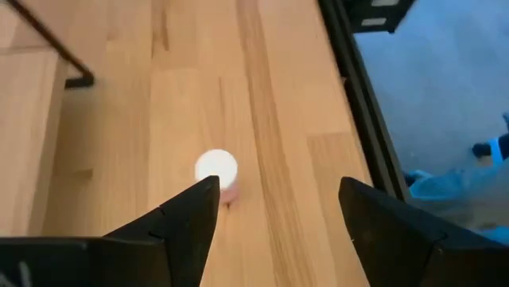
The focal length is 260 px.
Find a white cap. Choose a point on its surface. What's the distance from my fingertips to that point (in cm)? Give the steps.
Where the fingertips would meet: pixel (280, 190), depth ≈ 11.0 cm
White cap: pixel (216, 163), depth ≈ 16.3 cm
Ahead = object depth - fingertip depth = 16.3 - 11.0 = 5.3 cm
Right of the fingertips ≈ -3.5 cm
Down from the fingertips ≈ -0.8 cm
Total distance = √(ahead² + right² + down²) = √(5.3² + (-3.5)² + (-0.8)²) = 6.4 cm
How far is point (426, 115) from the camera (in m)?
1.076
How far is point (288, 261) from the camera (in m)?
0.197
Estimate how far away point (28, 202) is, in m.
0.164
